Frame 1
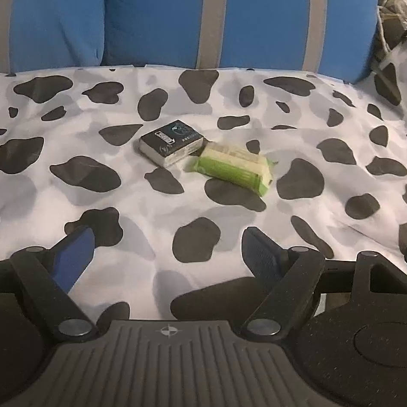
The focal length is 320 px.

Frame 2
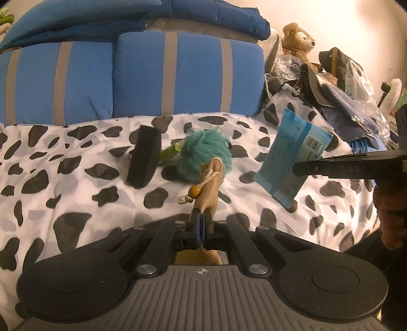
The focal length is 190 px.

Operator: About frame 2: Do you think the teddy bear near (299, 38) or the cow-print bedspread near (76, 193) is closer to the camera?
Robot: the cow-print bedspread
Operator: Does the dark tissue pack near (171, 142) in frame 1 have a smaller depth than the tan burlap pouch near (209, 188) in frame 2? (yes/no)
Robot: no
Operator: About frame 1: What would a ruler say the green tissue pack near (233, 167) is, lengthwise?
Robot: around 9.5 centimeters
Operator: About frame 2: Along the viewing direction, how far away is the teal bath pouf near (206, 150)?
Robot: around 37.4 centimeters
